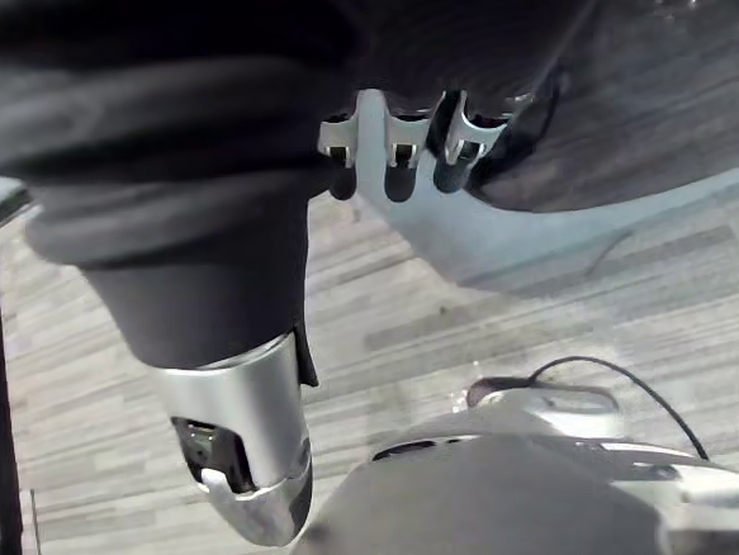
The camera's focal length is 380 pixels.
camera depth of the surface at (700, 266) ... 52.3 centimeters.
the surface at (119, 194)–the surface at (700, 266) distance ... 67.4 centimeters.
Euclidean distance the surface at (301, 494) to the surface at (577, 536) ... 5.3 centimeters.
